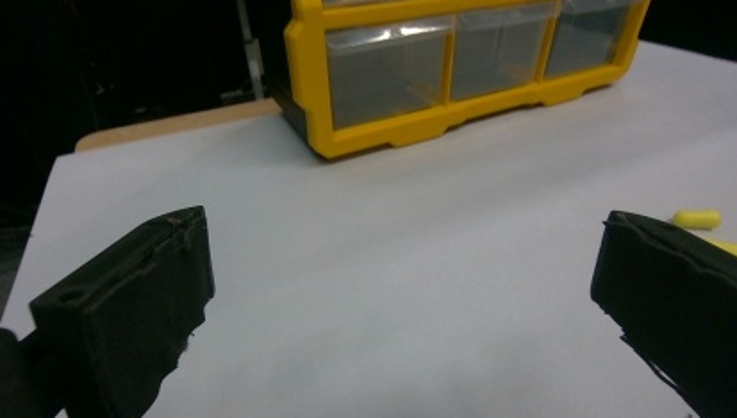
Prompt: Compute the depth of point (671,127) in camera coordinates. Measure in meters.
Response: 0.381 meters

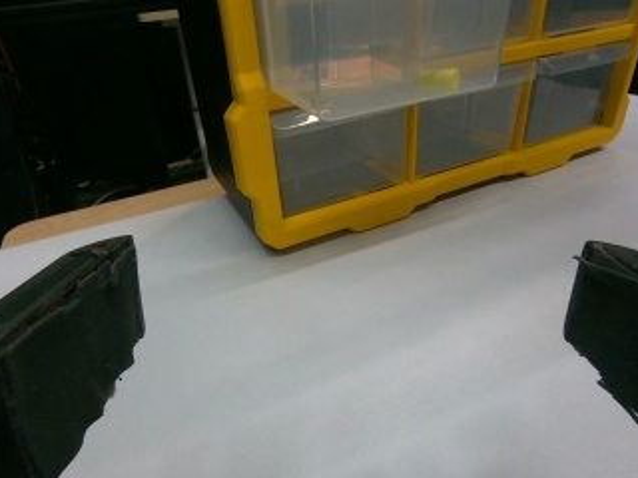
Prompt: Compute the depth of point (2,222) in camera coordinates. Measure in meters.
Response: 1.166 meters

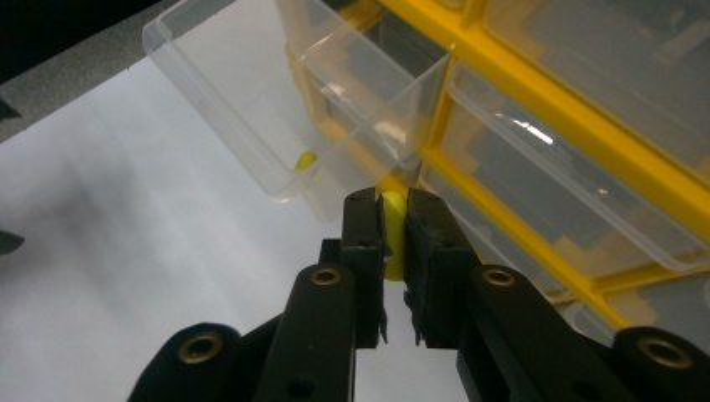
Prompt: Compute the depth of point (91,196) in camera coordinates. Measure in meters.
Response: 0.365 meters

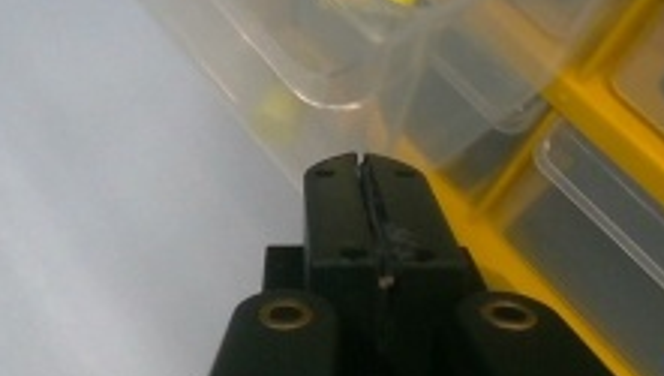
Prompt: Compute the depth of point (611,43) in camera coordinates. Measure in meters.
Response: 0.165 meters

